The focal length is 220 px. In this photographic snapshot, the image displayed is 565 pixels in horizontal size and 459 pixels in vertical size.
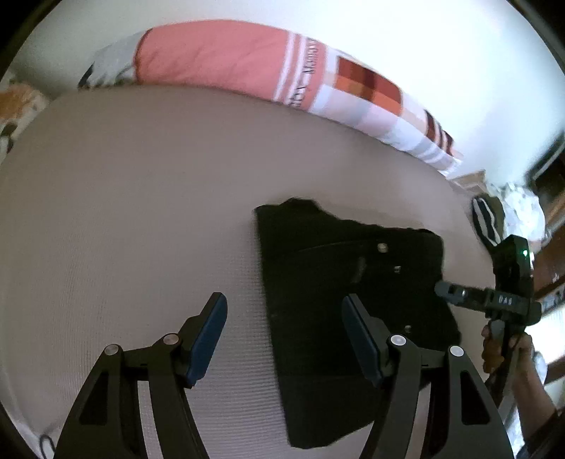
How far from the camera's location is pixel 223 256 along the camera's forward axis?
198 mm

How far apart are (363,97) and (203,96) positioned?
1.000 feet

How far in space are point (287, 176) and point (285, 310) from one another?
17.4 centimetres

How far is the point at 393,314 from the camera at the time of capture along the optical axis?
0.683 ft

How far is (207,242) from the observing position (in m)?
0.198

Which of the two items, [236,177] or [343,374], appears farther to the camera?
[236,177]

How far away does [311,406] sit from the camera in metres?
0.143

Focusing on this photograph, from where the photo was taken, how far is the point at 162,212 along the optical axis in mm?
194

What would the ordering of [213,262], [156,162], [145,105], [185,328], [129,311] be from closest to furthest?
1. [185,328]
2. [129,311]
3. [213,262]
4. [156,162]
5. [145,105]

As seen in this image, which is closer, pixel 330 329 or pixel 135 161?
pixel 330 329

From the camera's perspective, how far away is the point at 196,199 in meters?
0.215

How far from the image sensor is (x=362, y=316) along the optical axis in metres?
0.092

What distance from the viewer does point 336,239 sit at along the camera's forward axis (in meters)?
0.206

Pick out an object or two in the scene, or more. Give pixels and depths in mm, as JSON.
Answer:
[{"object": "black pants", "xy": [353, 282], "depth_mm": 199}, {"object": "beige bed", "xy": [141, 212], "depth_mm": 186}]

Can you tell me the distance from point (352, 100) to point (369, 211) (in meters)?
0.235

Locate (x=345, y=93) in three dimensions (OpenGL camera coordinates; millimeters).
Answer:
(121, 280, -337)

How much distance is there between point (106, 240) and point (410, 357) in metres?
0.241

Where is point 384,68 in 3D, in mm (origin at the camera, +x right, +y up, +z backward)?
(241, 404, -355)
